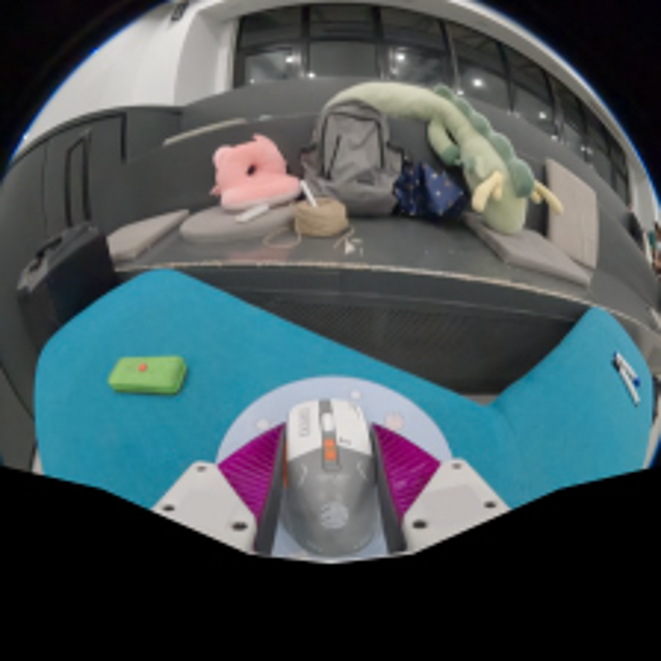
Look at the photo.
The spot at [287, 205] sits 78.1 cm from the camera.
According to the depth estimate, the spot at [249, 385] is 26.0 cm from the camera.
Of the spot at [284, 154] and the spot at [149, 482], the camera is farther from the spot at [284, 154].
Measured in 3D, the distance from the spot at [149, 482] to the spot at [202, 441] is 7.4 cm.
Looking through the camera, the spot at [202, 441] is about 20.1 cm away.
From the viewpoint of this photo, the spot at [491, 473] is 17.1 cm away.
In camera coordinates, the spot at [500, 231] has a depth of 67.6 cm.
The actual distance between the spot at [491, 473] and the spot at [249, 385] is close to 25.8 cm.
